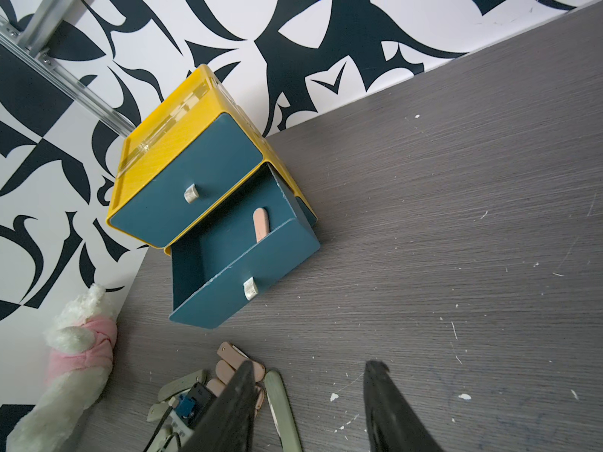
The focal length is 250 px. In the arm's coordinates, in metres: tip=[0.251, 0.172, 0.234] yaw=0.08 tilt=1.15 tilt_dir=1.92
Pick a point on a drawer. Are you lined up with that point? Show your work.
Drawer: at (240, 282)
Spot straight below the gripper: (432, 402)
Offset right in the picture ≈ -0.163 m
Offset up in the picture ≈ 0.107 m
Picture right, in the arm's axes = (cos(yaw), sin(yaw)) = (cos(0.08), sin(0.08)) = (0.997, 0.080)
Picture up, in the arm's axes = (-sin(yaw), cos(yaw)) = (-0.080, 0.997)
Move = offset right × picture right + offset up × picture up = -0.163 × (0.997, 0.080) + 0.107 × (-0.080, 0.997) = (-0.171, 0.094) m
Target = tip + move = (0.251, 0.172) + (-0.171, 0.094) = (0.080, 0.266) m
Length of the move = √((-0.171)² + 0.094²) = 0.195 m
Lined up (within 0.02 m)? 0.195 ≥ 0.02, so no
